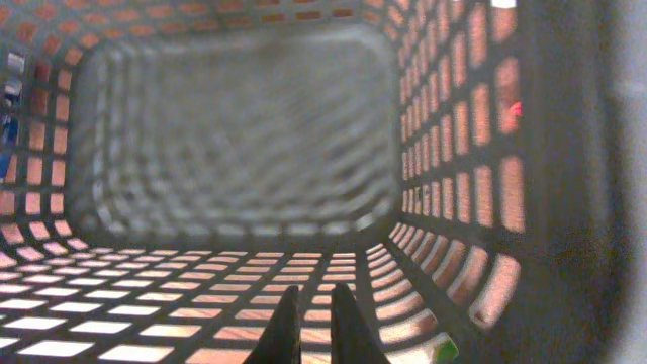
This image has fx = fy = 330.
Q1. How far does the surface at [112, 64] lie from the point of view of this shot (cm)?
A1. 37.3 cm

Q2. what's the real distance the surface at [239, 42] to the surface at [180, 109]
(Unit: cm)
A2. 9.7 cm

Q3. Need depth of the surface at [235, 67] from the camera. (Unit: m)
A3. 0.354 m

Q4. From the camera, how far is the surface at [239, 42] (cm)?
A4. 35.3 cm

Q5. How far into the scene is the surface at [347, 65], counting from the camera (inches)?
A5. 13.3 in

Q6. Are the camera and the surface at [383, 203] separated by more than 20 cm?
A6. Yes

